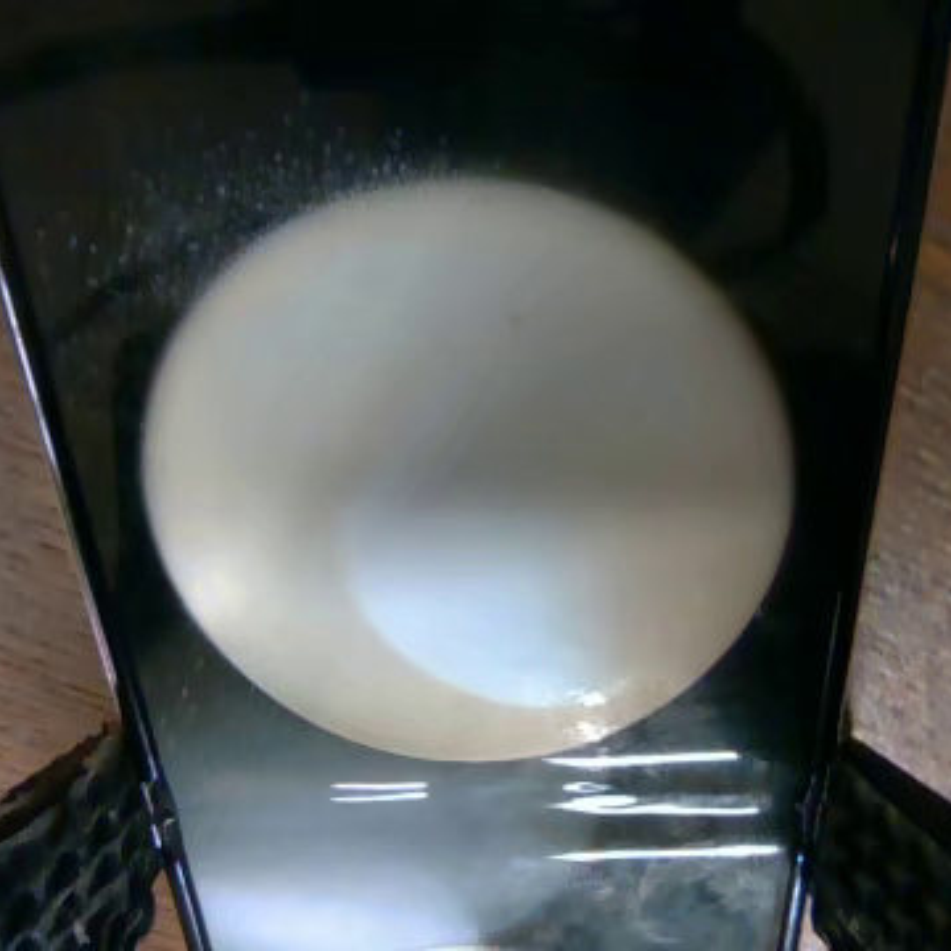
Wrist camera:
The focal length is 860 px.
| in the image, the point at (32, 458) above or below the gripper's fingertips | above |
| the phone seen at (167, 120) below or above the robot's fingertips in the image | above |
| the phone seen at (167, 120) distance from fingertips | 0.07 metres |
